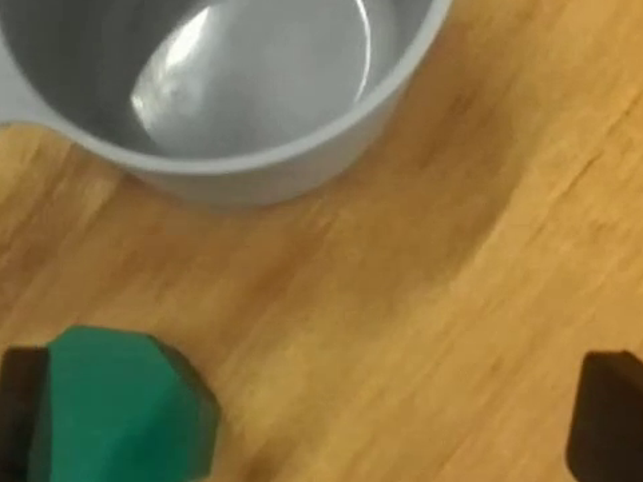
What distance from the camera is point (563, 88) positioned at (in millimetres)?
230

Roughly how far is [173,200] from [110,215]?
15mm

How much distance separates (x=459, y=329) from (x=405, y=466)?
0.104 ft

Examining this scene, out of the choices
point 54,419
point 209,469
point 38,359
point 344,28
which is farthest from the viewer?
point 344,28

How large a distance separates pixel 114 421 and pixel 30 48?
0.247 feet

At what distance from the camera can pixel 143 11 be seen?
0.232m

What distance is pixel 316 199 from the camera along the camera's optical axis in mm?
227

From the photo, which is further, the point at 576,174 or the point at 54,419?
the point at 576,174

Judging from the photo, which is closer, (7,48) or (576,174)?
(7,48)

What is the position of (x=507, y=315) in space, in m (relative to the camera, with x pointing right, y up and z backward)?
(0.038, -0.016, -0.221)

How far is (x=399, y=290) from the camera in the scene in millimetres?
223

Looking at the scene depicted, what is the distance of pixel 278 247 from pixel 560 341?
0.205 ft

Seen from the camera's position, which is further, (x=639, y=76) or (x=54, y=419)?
(x=639, y=76)

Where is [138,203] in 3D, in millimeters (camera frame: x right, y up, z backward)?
(-43, 9, -228)

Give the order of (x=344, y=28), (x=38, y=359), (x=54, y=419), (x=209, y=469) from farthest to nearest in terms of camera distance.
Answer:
(x=344, y=28), (x=209, y=469), (x=54, y=419), (x=38, y=359)

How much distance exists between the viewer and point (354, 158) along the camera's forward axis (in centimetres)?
21.1

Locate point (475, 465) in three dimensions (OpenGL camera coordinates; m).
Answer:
(0.031, -0.047, -0.215)

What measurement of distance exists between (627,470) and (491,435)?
0.208 feet

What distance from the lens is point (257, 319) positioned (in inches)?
8.75

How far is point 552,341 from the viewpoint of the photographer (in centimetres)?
22.0

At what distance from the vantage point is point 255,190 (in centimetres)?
19.9

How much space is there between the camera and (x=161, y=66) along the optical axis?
9.12 inches

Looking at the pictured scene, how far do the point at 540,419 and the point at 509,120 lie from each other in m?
0.065
